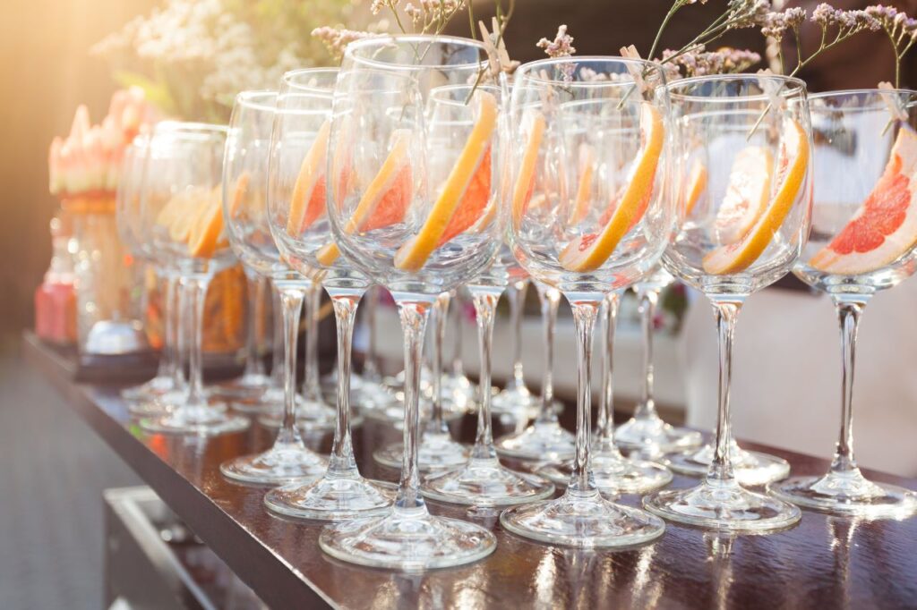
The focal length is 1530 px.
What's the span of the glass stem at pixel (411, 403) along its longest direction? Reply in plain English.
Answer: 84 mm, roughly.
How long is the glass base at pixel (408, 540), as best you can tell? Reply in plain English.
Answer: I make the glass base at pixel (408, 540) about 70 mm.
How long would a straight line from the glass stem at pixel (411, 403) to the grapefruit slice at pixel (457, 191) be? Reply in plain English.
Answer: Roughly 89 mm in a straight line.
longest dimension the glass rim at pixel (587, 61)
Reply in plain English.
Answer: That's around 60 mm.
